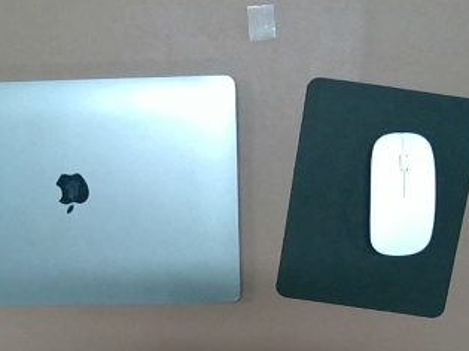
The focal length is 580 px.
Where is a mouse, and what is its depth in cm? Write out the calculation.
Pixel: (402, 155)
Opposite edges: (402, 133), (402, 255)
Size in pixels = 255 - 133 = 122 px
True size: about 11.0 cm
Distance from the camera = focal length * true size / size in pixels = 580 * 11.0 / 122 = 52.3 cm
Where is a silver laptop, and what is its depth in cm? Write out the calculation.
Pixel: (70, 192)
Opposite edges: (72, 81), (78, 304)
Size in pixels = sqrt((78 - 72)^2 + (304 - 81)^2) = 223 px
True size: about 20.9 cm
Distance from the camera = focal length * true size / size in pixels = 580 * 20.9 / 223 = 54.4 cm
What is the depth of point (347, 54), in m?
0.518
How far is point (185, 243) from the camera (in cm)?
54.0
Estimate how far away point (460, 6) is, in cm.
50.7
